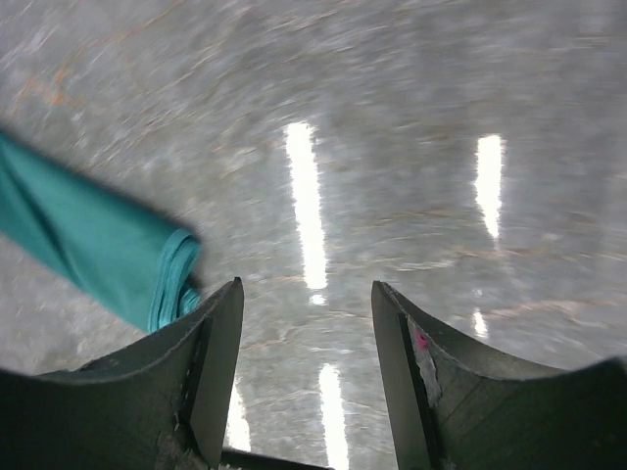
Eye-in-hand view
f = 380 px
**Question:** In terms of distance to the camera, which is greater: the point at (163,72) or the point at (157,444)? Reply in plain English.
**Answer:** The point at (163,72) is further away.

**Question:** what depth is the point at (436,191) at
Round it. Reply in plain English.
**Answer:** I'd estimate 21 cm.

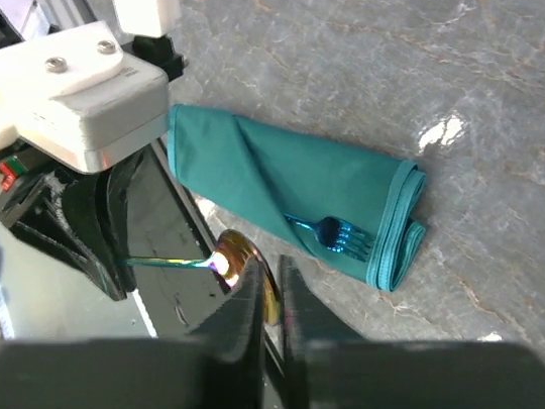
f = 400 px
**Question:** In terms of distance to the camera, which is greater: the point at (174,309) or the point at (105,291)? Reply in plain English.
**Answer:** The point at (174,309) is further away.

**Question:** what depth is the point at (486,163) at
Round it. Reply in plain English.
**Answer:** I'd estimate 25 cm.

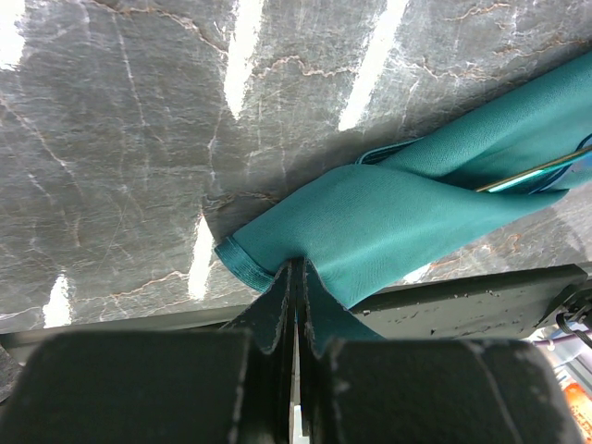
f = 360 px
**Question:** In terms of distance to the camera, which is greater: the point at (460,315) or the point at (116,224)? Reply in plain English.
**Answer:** The point at (460,315) is further away.

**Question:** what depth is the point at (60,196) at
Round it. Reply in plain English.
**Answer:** I'd estimate 11 cm.

